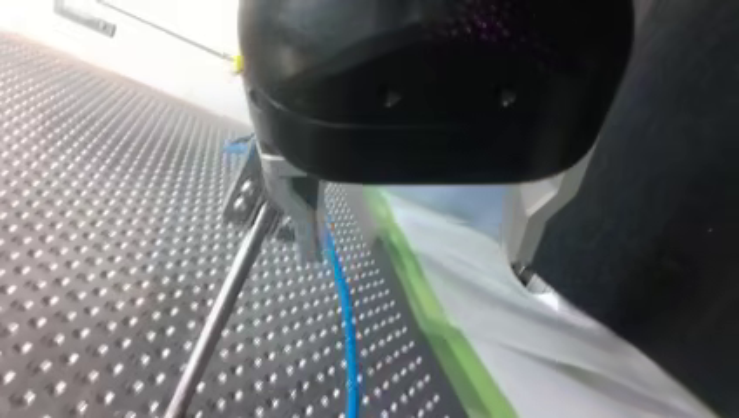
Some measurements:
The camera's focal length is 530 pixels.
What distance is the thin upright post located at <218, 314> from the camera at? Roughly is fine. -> Around 0.22 metres.
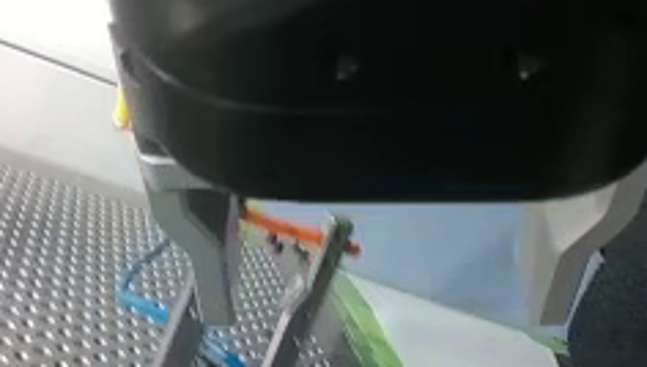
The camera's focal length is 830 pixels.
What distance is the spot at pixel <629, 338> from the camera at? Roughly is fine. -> Around 0.84 metres.
